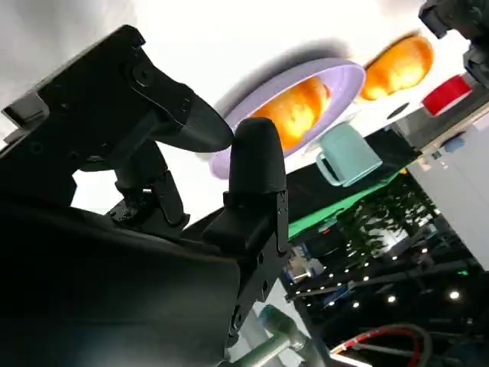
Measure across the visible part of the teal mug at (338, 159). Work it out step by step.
True size: about 9.3 cm
Edge pixels: (321, 172), (364, 140)
Size in pixels = sqrt((364 - 321)^2 + (172 - 140)^2) = 54 px
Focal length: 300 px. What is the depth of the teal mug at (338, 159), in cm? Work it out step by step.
Depth = focal length * true size / size in pixels = 300 * 9.3 / 54 = 51.7 cm
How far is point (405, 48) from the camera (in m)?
0.338
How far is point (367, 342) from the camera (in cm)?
437.4
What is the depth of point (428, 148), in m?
2.001
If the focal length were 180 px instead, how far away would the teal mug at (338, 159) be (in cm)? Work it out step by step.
Depth = focal length * true size / size in pixels = 180 * 9.3 / 54 = 31.0 cm
